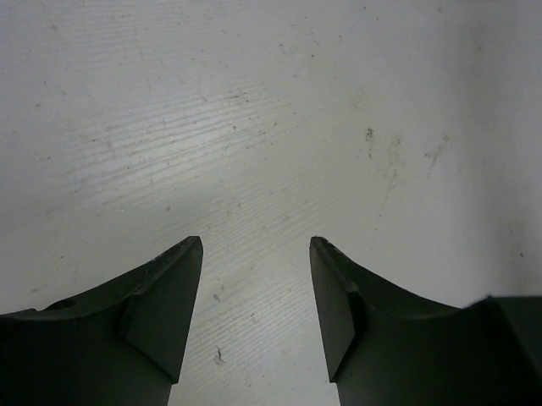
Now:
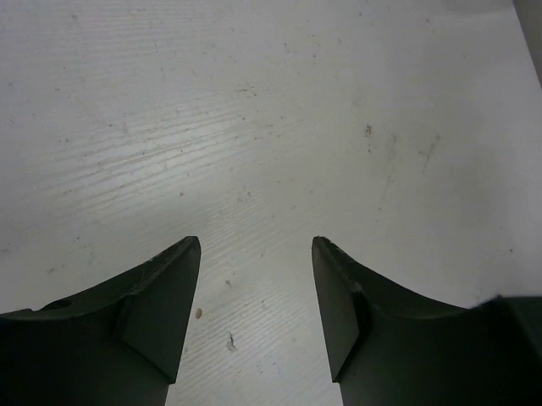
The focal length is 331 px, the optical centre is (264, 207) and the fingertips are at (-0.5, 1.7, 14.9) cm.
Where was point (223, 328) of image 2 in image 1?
[210, 342]
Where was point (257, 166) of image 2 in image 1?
[249, 176]
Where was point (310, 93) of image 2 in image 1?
[306, 96]
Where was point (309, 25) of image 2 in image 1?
[307, 23]
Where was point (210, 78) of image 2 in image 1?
[199, 85]
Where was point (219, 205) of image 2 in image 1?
[208, 219]
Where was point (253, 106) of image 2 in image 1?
[245, 113]
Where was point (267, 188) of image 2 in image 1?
[258, 199]
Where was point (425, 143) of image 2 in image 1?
[432, 144]
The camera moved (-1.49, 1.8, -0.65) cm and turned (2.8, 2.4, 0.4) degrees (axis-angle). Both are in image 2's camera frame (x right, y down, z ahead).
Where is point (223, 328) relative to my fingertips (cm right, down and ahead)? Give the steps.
In image 1: (210, 342)
Lens distortion: small
Corrected for the turn = (210, 342) rotated by (-2.8, -2.4, -0.4) degrees = (195, 363)
Shift in y = 363 - 328 = 35 px
Pixels from centre = 363 - 207 = 156 px
Depth = (focal length * move down - pixels from centre * move ahead) / shift = (331 * 1.8 - 156 * (-0.65)) / 35 = (595.8 - (-101.4)) / 35 = 697.2 / 35 = 19.9 cm
Right of the camera = (x - centre x) * depth / focal length = (223 - 264) * 19.9 / 331 = -2.5 cm
Down from the camera = (y - centre y) * depth / focal length = (328 - 207) * 19.9 / 331 = 7.3 cm
From the fingertips = (right, down, depth) - fingertips = (-2.5, 7.3, 19.9) - (-0.5, 1.7, 14.9) = (-2.0, 5.6, 5.0) cm
Between the fingers? no
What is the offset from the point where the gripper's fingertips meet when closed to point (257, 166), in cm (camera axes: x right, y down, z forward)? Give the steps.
In image 1: (249, 176)
Lens distortion: small
Corrected for the turn = (249, 176) rotated by (-2.8, -2.4, -0.4) degrees = (235, 192)
Shift in y = 192 - 166 = 26 px
Pixels from centre = 192 - 207 = -15 px
Depth = (focal length * move down - pixels from centre * move ahead) / shift = (331 * 1.8 - (-15) * (-0.65)) / 26 = (595.8 - 9.75) / 26 = 586.05 / 26 = 22.5 cm
Right of the camera = (x - centre x) * depth / focal length = (257 - 264) * 22.5 / 331 = -0.5 cm
Down from the camera = (y - centre y) * depth / focal length = (166 - 207) * 22.5 / 331 = -2.8 cm
From the fingertips = (right, down, depth) - fingertips = (-0.5, -2.8, 22.5) - (-0.5, 1.7, 14.9) = (0.0, -4.5, 7.6) cm
Between the fingers? no
